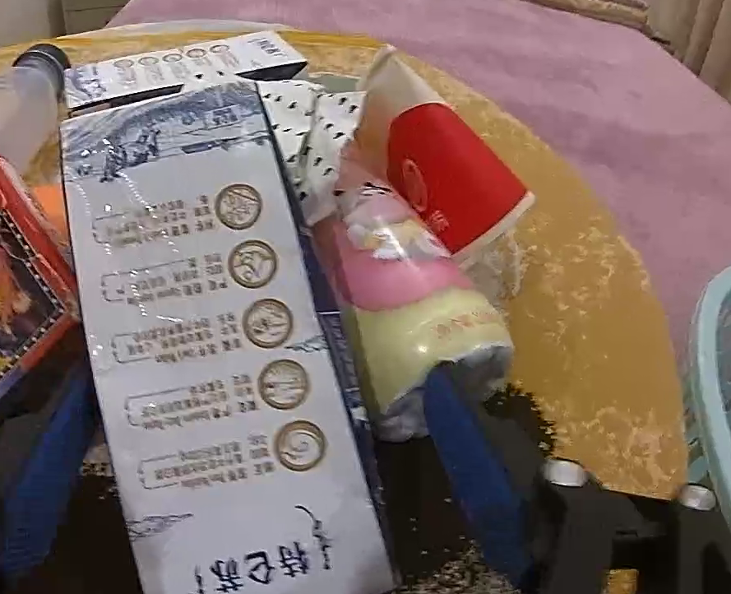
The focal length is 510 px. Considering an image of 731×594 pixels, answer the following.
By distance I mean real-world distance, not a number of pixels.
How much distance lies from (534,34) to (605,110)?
0.409 m

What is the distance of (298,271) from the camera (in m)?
0.116

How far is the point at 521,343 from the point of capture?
18.8cm

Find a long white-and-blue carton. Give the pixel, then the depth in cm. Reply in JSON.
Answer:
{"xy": [226, 334], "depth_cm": 10.8}

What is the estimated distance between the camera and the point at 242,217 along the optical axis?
114 mm

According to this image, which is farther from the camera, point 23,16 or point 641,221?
point 23,16

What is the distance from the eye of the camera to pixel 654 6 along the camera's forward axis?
2003 millimetres

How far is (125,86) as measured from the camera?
21.2 centimetres

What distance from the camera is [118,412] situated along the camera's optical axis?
0.320 ft

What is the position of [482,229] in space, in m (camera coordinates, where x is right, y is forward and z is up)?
(0.039, 0.166, 0.022)

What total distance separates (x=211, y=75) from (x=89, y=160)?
144mm

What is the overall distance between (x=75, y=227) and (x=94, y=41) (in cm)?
31.4

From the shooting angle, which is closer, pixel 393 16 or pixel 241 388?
pixel 241 388

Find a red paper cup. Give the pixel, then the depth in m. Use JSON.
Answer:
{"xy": [456, 178], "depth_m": 0.164}

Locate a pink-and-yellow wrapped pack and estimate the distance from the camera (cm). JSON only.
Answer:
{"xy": [415, 309], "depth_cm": 13.4}

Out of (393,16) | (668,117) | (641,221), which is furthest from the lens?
(393,16)

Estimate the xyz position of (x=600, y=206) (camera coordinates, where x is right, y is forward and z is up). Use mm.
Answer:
(130, 253, 45)

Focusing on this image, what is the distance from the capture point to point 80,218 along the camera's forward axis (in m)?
0.104

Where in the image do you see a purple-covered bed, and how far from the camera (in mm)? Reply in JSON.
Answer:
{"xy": [473, 38], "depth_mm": 994}

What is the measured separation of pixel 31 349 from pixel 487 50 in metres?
1.048

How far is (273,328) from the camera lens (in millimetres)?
111
